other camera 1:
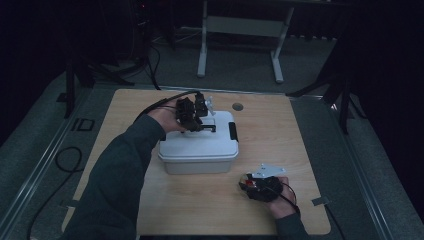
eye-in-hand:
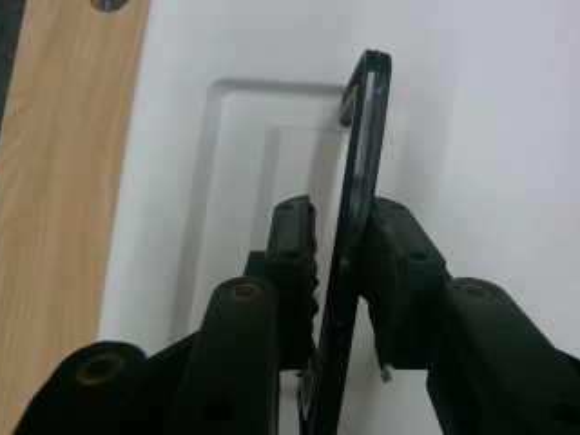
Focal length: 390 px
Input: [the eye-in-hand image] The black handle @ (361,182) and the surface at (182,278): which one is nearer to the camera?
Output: The black handle @ (361,182)
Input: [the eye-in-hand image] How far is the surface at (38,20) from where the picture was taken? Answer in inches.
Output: Roughly 13.9 in
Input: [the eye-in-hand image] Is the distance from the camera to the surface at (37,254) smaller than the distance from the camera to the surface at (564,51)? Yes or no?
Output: No
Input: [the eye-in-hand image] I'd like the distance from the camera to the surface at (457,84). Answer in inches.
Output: Roughly 5.2 in
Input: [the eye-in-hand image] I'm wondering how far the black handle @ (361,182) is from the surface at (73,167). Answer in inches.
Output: Roughly 12.6 in
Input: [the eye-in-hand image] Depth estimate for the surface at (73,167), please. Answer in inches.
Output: Roughly 13.3 in
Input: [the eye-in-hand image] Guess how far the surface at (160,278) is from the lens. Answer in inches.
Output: Roughly 6.0 in
